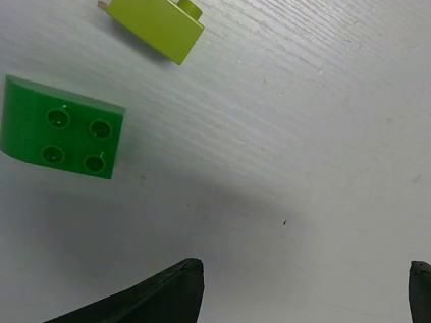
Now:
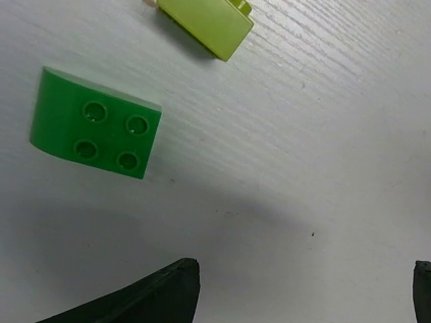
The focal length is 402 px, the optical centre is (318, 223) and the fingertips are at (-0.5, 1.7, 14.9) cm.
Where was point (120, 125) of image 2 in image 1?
[84, 130]
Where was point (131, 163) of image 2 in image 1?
[98, 165]
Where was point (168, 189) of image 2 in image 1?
[139, 185]
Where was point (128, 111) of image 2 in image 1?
[91, 116]
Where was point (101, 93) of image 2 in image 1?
[62, 100]
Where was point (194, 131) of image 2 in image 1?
[160, 130]
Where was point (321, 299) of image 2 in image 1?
[298, 283]
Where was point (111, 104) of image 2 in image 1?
[73, 110]
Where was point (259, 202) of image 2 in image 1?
[230, 194]
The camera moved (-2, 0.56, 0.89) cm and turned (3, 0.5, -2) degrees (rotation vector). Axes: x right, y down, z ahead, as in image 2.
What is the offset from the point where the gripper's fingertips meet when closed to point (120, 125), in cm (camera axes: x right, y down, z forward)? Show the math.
Match in image 1: (84, 130)
Lens distortion: small
Corrected for the turn = (84, 130) rotated by (-3, -0.5, 2) degrees = (85, 143)
Parallax in x = 85 - 120 = -35 px
Pixels from centre = 85 - 318 = -233 px
Depth = (focal length * move right - pixels from centre * move ahead) / parallax = (402 * (-2) - (-233) * 0.89) / (-35) = (-804 - (-207.37)) / (-35) = -596.63 / (-35) = 17.0 cm
Right of the camera = (x - centre x) * depth / focal length = (120 - 318) * 17.0 / 402 = -8.4 cm
Down from the camera = (y - centre y) * depth / focal length = (125 - 223) * 17.0 / 402 = -4.1 cm
Offset = (right, down, depth) - fingertips = (-8.4, -4.1, 17.0) - (-0.5, 1.7, 14.9) = (-7.9, -5.8, 2.1) cm
If I closed now, would that point be between the fingertips? no
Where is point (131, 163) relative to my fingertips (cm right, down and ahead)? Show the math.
Match in image 1: (98, 165)
Lens distortion: small
Corrected for the turn = (98, 165) rotated by (-3, -0.5, 2) degrees = (97, 178)
Parallax in x = 97 - 131 = -34 px
Pixels from centre = 97 - 318 = -221 px
Depth = (focal length * move right - pixels from centre * move ahead) / parallax = (402 * (-2) - (-221) * 0.89) / (-34) = (-804 - (-196.69)) / (-34) = -607.31 / (-34) = 17.9 cm
Right of the camera = (x - centre x) * depth / focal length = (131 - 318) * 17.9 / 402 = -8.3 cm
Down from the camera = (y - centre y) * depth / focal length = (163 - 223) * 17.9 / 402 = -2.7 cm
Offset = (right, down, depth) - fingertips = (-8.3, -2.7, 17.9) - (-0.5, 1.7, 14.9) = (-7.8, -4.4, 3.0) cm
If I closed now, would that point be between the fingertips? no
